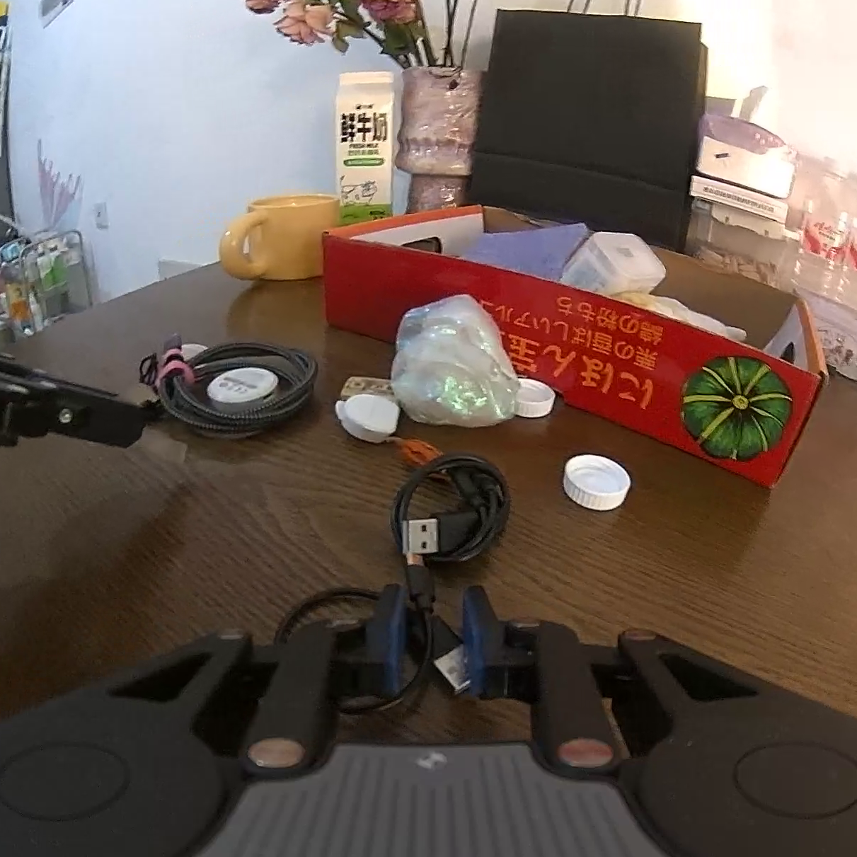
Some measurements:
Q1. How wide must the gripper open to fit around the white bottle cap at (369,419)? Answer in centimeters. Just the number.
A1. 3.1

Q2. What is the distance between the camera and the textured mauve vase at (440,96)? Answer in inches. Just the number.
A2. 20.5

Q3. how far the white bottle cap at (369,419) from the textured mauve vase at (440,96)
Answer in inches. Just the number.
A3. 20.1

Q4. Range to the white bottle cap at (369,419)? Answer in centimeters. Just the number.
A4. 25.2

